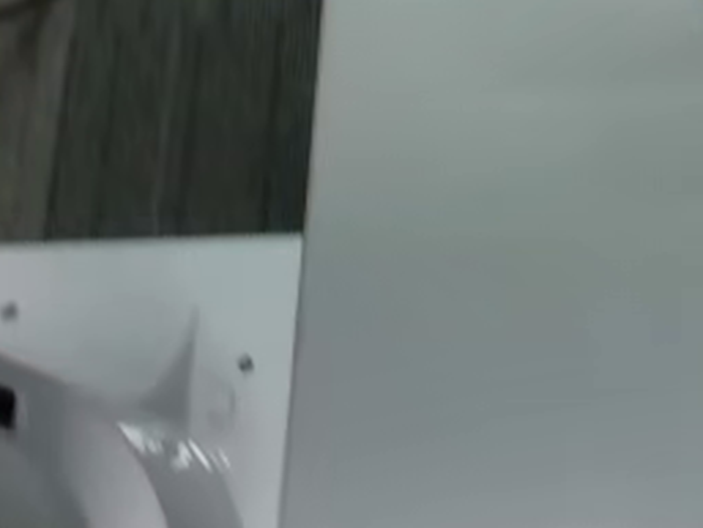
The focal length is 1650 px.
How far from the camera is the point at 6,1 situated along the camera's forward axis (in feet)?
5.041

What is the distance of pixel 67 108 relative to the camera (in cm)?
147.8

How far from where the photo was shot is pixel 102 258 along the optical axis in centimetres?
88.7

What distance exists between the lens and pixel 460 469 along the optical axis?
284mm

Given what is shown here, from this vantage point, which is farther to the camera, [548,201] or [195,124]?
[195,124]

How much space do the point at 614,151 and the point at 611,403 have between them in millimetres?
45

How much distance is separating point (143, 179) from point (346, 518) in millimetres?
1161

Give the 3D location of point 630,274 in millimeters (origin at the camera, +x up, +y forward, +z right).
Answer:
(-2, 284, 48)

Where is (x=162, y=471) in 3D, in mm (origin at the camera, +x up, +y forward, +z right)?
(-95, 793, -86)

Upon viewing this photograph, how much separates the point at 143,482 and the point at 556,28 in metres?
0.506

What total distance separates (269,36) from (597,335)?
3.842 feet

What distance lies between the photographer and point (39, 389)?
0.756m

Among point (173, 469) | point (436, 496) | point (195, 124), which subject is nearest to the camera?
point (436, 496)

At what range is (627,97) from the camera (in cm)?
29.4

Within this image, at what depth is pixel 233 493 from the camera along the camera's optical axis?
82.8 cm

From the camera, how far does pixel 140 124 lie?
1.446 m

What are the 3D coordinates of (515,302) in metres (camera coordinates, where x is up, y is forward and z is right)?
(-0.007, 0.290, 0.029)

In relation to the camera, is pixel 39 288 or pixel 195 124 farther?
pixel 195 124

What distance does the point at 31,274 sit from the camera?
35.40 inches

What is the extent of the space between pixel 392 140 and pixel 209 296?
55.8 centimetres

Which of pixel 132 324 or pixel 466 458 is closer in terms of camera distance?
pixel 466 458

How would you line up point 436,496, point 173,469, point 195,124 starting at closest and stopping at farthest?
point 436,496
point 173,469
point 195,124

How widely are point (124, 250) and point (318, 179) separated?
586 mm
